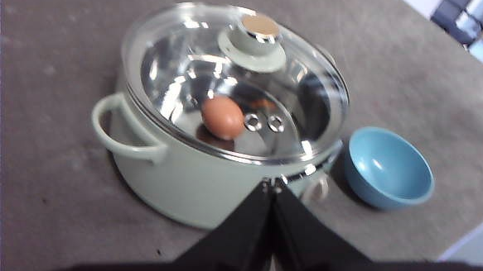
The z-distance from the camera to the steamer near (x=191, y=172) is 32 centimeters.
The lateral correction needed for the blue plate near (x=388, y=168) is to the right.
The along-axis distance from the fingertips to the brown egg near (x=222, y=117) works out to 27 centimeters.
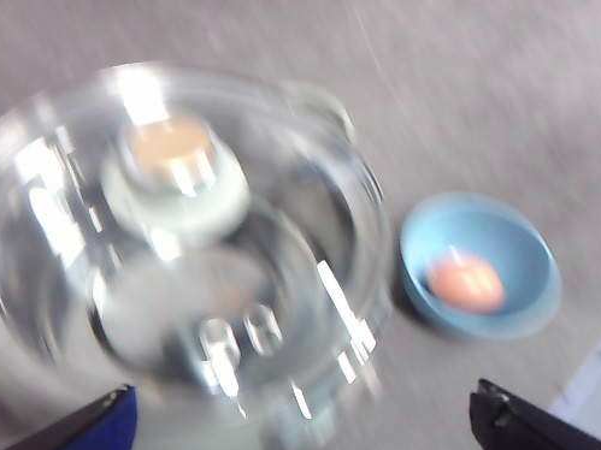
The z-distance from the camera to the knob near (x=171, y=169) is 26 centimeters.
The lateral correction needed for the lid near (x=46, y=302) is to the left.
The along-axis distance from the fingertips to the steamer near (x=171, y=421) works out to 11 centimeters.
